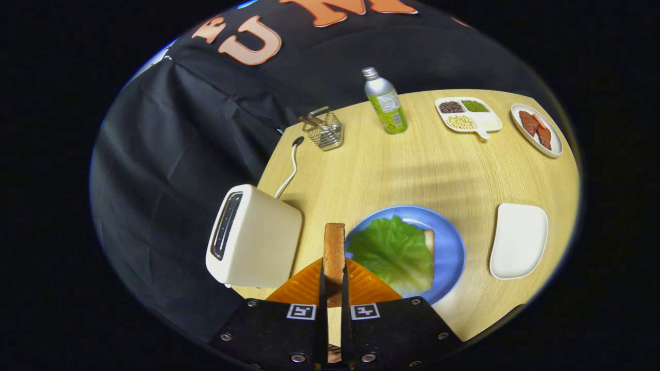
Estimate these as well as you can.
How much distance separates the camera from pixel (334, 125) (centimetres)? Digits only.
44.7
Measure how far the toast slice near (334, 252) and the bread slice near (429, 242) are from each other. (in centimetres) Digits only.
16.8
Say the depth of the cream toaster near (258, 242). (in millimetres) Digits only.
269
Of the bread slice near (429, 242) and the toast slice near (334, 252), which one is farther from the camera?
bread slice
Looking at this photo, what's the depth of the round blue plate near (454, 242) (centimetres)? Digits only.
19.5
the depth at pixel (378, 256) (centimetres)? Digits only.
24.4
